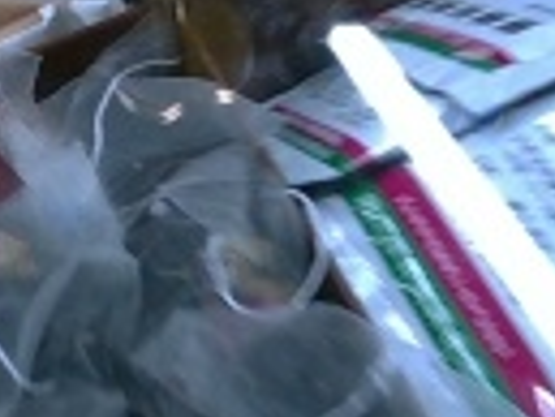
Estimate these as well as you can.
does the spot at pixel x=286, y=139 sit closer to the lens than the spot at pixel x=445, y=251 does no
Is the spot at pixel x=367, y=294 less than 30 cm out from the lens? yes
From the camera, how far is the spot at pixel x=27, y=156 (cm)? Maybe 16.8 cm.
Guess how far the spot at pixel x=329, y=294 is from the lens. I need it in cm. Roughly 16.0 cm from the viewpoint.
